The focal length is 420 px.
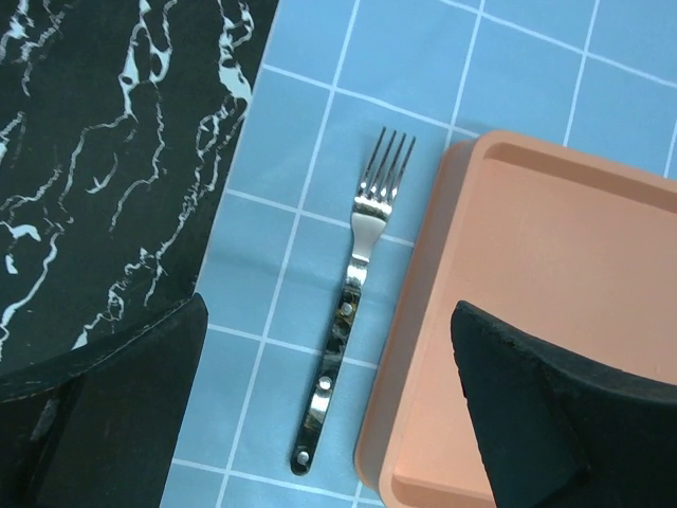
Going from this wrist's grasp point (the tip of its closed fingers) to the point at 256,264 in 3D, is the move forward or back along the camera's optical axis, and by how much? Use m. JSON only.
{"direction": "forward", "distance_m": 0.103}

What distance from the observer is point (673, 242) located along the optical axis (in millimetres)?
274

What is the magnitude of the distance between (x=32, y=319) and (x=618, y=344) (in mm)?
361

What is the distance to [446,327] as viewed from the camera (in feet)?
0.833

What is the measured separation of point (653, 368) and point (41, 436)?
332 mm

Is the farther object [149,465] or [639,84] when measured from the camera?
[639,84]

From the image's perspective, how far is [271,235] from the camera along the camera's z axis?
254mm

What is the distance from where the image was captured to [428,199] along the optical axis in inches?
10.56

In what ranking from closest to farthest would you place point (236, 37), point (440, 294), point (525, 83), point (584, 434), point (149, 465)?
point (584, 434), point (149, 465), point (440, 294), point (236, 37), point (525, 83)

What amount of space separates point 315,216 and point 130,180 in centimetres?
11.2

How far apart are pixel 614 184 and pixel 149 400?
0.940 ft

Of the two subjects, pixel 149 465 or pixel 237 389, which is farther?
pixel 237 389

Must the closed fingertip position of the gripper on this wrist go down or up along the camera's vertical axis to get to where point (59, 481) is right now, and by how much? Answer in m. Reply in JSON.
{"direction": "down", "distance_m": 0.020}

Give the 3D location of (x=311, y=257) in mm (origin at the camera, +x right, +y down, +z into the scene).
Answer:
(-12, 0, 257)

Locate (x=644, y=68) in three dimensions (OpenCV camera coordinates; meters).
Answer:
(0.223, -0.134, 0.292)

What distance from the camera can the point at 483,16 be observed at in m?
0.277

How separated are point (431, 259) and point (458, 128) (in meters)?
0.094

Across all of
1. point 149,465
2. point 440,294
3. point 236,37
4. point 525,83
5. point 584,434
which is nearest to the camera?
point 584,434

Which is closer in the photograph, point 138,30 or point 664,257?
point 138,30

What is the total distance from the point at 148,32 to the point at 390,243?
0.197 m

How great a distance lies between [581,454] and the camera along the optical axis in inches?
2.82

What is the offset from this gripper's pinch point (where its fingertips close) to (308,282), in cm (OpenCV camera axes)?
(-1.2, -0.4, 10.7)

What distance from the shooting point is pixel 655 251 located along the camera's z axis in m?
0.272

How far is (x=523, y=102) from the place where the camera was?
0.279 metres

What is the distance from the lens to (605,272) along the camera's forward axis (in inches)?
10.54

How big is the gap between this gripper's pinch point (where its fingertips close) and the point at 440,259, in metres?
0.106

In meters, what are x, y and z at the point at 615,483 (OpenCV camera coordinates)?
(0.045, 0.036, 0.065)
